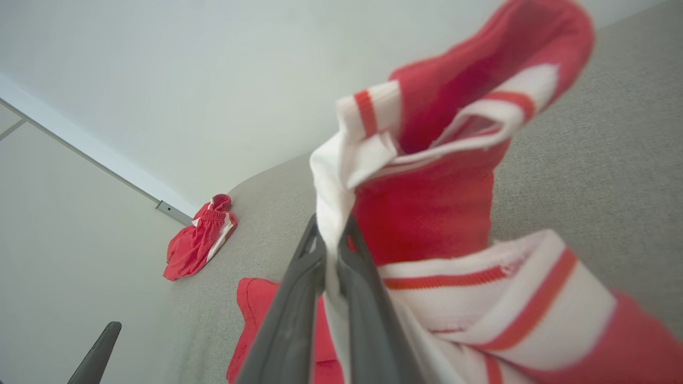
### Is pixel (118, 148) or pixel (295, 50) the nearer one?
pixel (295, 50)

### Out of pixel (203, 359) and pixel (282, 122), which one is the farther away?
pixel (282, 122)

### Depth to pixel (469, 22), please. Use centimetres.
40.1

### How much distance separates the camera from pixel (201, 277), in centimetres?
44.8

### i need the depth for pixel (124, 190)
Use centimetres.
98.3

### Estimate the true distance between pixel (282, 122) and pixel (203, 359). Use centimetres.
50.6

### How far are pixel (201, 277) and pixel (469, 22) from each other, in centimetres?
60.7

